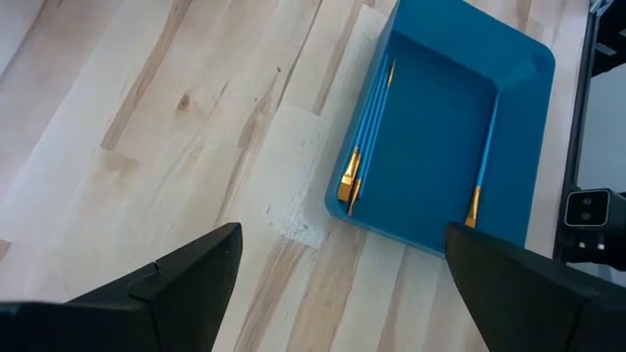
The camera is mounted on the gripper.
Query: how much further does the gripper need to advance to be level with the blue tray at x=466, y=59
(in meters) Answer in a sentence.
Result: Only counting the approach direction, the blue tray at x=466, y=59 is forward of the fingertip plane by 0.311 meters.
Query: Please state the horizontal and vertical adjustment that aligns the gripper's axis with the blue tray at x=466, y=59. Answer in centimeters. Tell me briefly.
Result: It's 17.0 centimeters right and 6.2 centimeters up.
